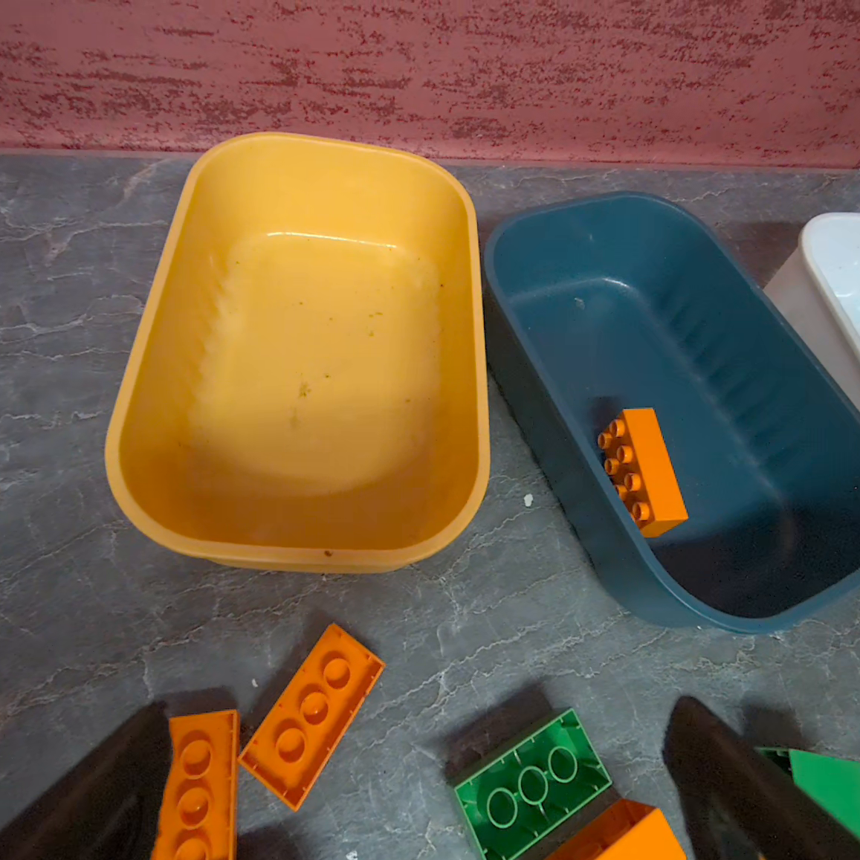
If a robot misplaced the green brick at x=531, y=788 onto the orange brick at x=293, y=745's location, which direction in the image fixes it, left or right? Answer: right
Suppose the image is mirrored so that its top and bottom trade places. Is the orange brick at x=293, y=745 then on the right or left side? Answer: left
